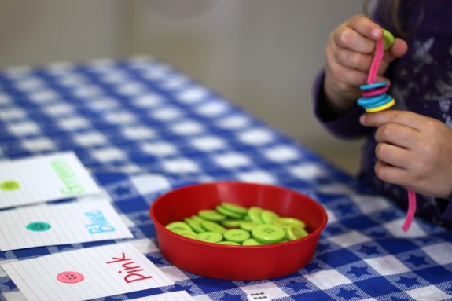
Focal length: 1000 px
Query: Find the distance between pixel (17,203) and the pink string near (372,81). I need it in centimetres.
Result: ~34.8 centimeters
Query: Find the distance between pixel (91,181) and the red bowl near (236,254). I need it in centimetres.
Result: ~24.9 centimeters
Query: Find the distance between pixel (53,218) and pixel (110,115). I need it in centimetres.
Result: ~35.6 centimeters
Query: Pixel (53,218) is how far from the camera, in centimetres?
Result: ~90.8 centimeters
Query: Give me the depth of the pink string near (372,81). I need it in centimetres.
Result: ~89.7 centimeters
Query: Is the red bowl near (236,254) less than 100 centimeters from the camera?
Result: yes
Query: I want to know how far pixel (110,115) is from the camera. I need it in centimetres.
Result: ~124.8 centimeters
